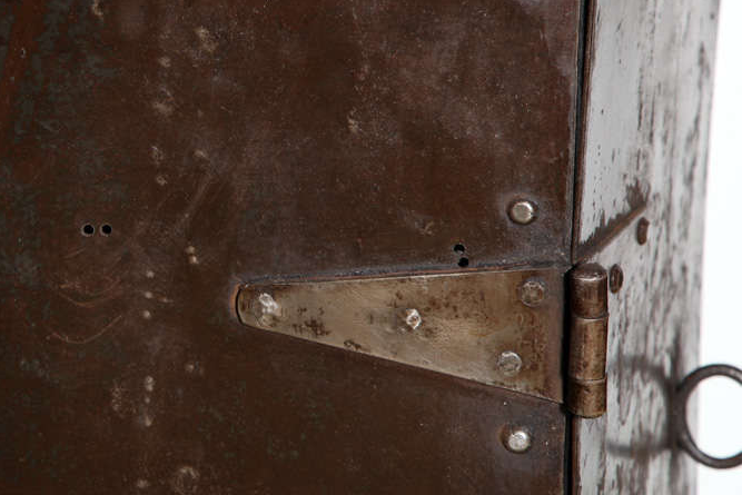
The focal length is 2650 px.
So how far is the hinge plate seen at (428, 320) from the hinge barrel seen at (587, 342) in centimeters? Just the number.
5

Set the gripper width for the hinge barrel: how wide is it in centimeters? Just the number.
1

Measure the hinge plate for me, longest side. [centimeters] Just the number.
10

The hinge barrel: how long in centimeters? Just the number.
5

